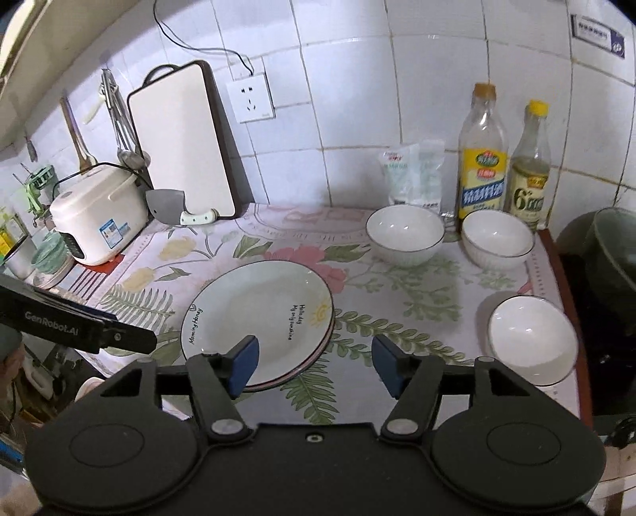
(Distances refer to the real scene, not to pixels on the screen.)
- dist point 418,147 to point 301,315: 33.3 centimeters
- dist point 255,205 to point 287,346: 42.0 centimeters
- point 287,346 camera range: 34.9 centimeters
- point 270,362 observed depth: 33.3 centimeters
- point 418,147 distance to camera: 44.2 centimeters
- farther one between point 255,205 and point 143,345: point 255,205
- lens-to-point 456,79 distance: 34.8 centimeters
- point 301,315 depth: 38.3 centimeters
